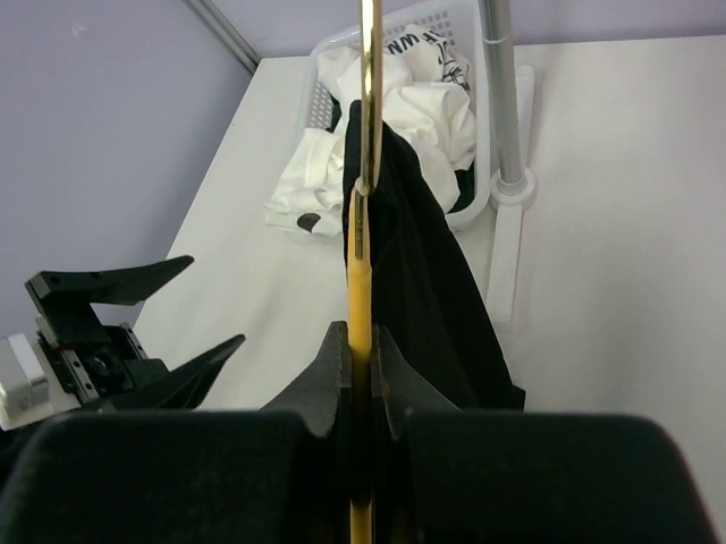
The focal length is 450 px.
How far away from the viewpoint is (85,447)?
3.3 cm

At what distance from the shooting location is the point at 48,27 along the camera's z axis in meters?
0.63

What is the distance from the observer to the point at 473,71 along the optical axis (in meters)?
0.56

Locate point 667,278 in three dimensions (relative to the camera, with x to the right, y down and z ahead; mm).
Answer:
(319, 1, 467)

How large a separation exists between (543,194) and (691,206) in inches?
6.10

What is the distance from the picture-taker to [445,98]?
0.50m

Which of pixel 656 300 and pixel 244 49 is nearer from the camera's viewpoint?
pixel 656 300

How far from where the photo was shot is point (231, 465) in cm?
3.2

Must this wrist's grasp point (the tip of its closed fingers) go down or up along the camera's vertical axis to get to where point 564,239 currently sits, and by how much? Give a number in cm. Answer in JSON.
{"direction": "up", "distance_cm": 6.4}

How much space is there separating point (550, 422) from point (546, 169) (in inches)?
23.31

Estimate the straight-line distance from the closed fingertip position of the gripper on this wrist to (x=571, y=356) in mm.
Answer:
405

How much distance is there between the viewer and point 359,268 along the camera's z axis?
128mm

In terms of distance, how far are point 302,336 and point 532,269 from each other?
0.32 m

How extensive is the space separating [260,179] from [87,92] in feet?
0.96

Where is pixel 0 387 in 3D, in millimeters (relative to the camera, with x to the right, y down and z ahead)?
(-218, 65, 261)

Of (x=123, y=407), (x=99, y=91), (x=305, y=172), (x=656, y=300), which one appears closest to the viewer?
(x=123, y=407)

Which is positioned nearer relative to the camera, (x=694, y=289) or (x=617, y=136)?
(x=694, y=289)

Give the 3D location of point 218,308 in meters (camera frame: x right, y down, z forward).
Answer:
(-0.242, 0.052, 0.720)

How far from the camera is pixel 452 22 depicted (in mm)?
608

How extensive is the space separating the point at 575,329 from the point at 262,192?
1.773 ft

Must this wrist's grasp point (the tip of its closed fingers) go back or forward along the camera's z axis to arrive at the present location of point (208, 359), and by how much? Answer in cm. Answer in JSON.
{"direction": "forward", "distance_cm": 22.3}

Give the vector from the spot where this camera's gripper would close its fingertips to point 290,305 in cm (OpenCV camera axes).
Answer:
(-11.2, 2.3, 51.2)

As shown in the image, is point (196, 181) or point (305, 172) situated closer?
point (305, 172)

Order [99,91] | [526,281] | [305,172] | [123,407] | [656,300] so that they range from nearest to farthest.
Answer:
1. [123,407]
2. [656,300]
3. [526,281]
4. [305,172]
5. [99,91]

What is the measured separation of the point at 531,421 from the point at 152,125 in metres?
0.90

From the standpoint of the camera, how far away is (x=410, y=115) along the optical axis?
506 millimetres

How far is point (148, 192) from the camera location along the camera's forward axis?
2.666 feet
